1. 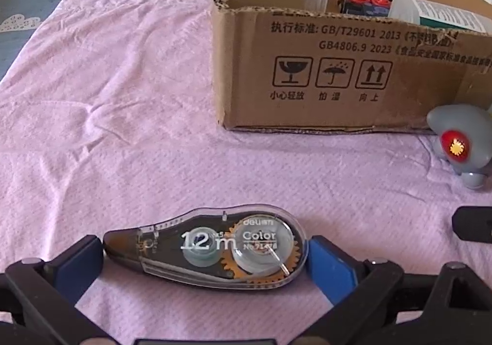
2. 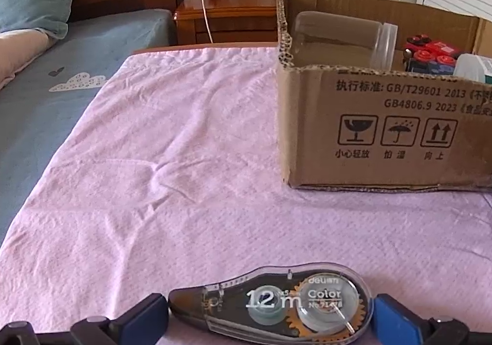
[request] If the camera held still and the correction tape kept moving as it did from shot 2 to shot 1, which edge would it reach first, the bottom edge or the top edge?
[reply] The top edge.
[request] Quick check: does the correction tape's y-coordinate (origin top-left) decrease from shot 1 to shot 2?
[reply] No.
